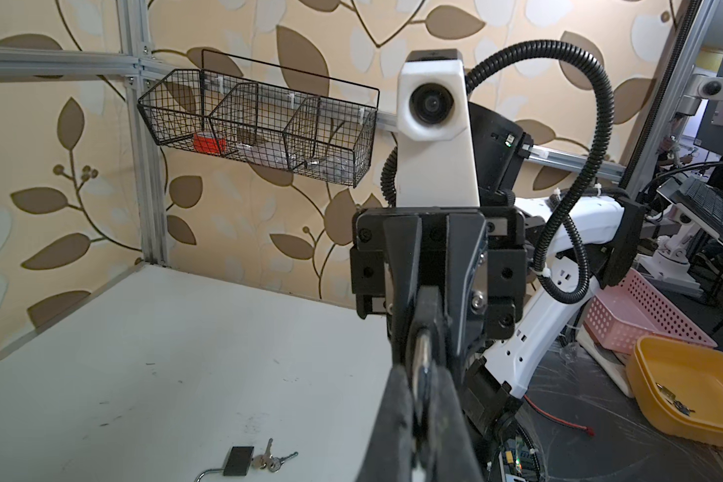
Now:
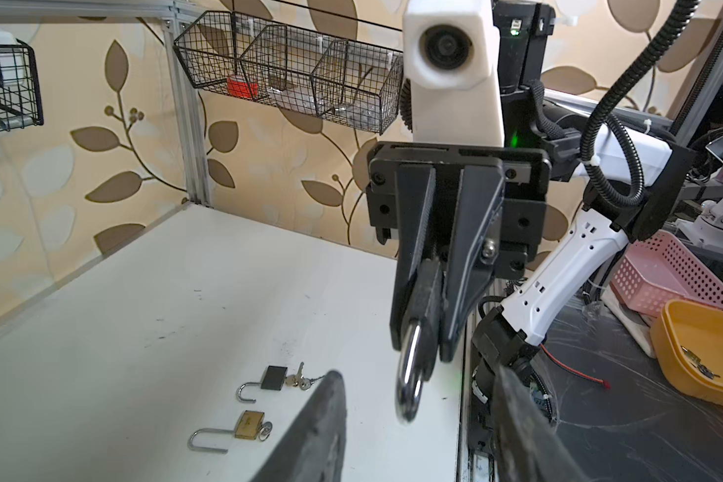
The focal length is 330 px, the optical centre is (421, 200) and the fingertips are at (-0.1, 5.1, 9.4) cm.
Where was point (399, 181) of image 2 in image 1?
[387, 235]
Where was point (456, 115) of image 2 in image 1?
[436, 165]
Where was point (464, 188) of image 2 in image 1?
[451, 237]
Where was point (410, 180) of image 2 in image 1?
[397, 233]
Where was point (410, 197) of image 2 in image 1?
[399, 251]
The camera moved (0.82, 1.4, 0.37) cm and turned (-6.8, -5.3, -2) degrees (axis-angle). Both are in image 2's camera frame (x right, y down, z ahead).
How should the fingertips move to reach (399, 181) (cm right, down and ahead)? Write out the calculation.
Match in image 1: (387, 235)
Lens distortion: small, but non-square pixels can throw off triangulation
Depth ≈ 16.3 cm
Right of the camera = (x − centre x) × depth ÷ focal length = (399 − 421) × 16.3 ÷ 330 = -1.1 cm
Down from the camera = (y − centre y) × depth ÷ focal length = (181 − 200) × 16.3 ÷ 330 = -0.9 cm
From the fingertips = (right, down, depth) − fingertips = (-1.1, -0.9, 16.3) − (-0.1, 5.1, 9.4) = (-1.0, -6.0, 6.9) cm
Would closing now pinch that exact spot? no
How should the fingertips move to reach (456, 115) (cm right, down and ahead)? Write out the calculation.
Match in image 1: (436, 165)
Lens distortion: small, but non-square pixels can throw off triangulation
Depth ≈ 16.8 cm
Right of the camera ≈ 1.8 cm
Down from the camera ≈ -4.0 cm
From the fingertips = (right, down, depth) − fingertips = (1.8, -4.0, 16.8) − (-0.1, 5.1, 9.4) = (1.9, -9.1, 7.4) cm
Would closing now pinch that exact spot? no
